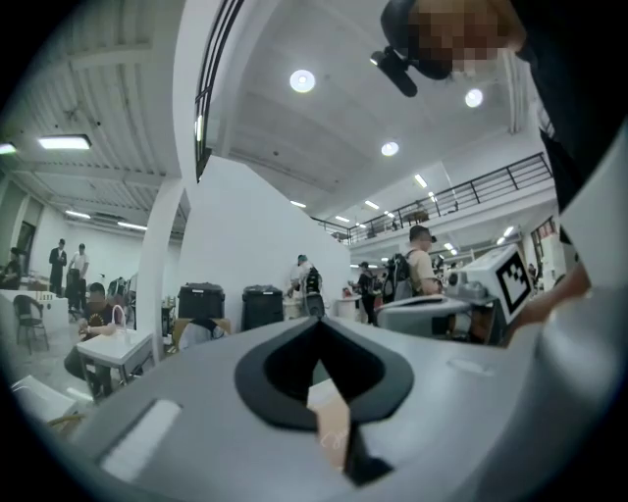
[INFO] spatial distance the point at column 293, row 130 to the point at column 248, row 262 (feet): 16.1
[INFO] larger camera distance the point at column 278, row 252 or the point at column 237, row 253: point at column 278, row 252
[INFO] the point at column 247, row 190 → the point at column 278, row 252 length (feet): 4.9
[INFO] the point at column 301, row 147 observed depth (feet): 17.3
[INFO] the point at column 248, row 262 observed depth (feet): 8.7
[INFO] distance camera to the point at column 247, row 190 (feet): 9.6
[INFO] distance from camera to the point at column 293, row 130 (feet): 14.9
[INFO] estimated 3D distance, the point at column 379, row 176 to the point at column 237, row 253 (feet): 21.3
